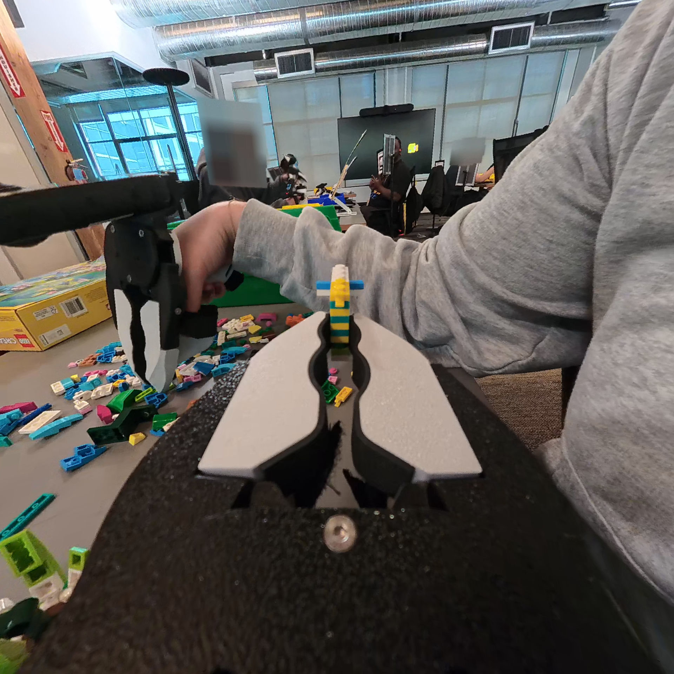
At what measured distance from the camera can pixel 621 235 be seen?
0.15 metres

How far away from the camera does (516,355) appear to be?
24.8 centimetres

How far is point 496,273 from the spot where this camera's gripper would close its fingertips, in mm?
164

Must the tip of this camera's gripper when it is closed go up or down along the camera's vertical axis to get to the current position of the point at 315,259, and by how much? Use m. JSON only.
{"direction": "up", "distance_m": 0.064}

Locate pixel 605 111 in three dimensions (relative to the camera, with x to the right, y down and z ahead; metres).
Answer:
(0.160, -0.135, 0.169)

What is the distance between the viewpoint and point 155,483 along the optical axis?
2.39 inches

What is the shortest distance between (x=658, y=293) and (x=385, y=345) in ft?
0.46

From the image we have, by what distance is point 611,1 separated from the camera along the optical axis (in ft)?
12.05

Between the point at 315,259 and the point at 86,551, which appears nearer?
the point at 86,551

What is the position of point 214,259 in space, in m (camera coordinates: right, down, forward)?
(-0.116, -0.074, 0.268)

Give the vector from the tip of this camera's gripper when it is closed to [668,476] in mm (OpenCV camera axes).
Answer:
(135, 66, -28)

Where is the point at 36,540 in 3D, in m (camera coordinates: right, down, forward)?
(-0.124, 0.084, 0.117)

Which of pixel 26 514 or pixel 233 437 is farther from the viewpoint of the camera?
pixel 26 514

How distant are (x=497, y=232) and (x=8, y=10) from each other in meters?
5.63

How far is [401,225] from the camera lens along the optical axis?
2839mm

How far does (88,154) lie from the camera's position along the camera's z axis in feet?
15.35

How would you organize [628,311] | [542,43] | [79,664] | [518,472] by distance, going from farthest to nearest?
[542,43]
[628,311]
[518,472]
[79,664]

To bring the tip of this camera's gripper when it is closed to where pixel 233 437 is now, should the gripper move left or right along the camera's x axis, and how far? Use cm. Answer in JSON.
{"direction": "left", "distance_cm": 2.6}

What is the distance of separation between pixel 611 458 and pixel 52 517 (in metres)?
0.32

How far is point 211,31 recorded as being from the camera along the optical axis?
3.73m

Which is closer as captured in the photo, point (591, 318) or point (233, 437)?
point (233, 437)

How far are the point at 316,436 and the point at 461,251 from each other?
0.756 feet

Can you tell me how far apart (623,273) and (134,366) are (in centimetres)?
36.4

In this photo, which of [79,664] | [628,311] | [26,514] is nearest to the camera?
[79,664]

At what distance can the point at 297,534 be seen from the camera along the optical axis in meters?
0.05

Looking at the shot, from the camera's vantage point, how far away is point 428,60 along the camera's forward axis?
16.079 ft

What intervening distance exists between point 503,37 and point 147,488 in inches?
272.50
